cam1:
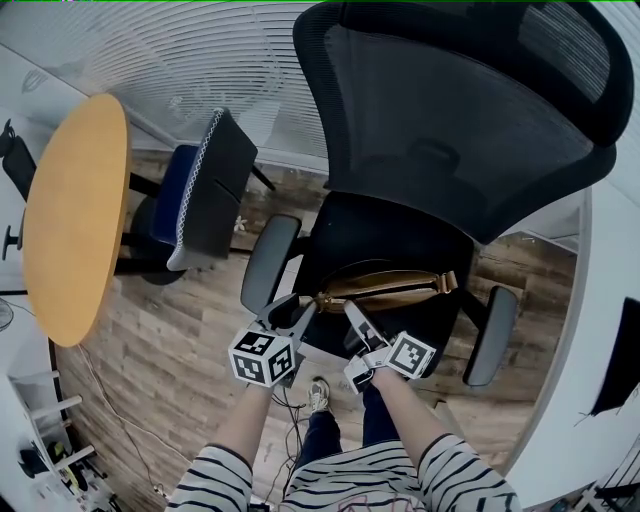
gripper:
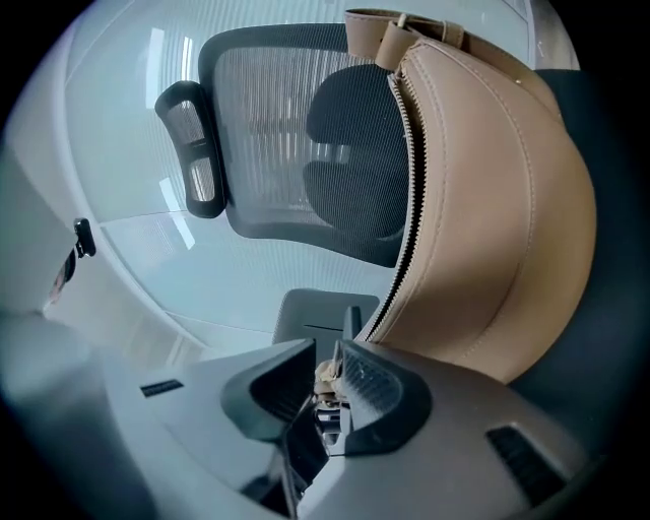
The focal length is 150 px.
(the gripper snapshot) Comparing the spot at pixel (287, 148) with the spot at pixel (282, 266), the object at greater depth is the spot at pixel (282, 266).
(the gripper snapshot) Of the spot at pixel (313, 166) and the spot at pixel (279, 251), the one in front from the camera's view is the spot at pixel (313, 166).
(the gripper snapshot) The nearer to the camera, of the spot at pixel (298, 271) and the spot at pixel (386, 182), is the spot at pixel (386, 182).
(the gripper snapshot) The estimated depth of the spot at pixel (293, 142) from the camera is 24cm.
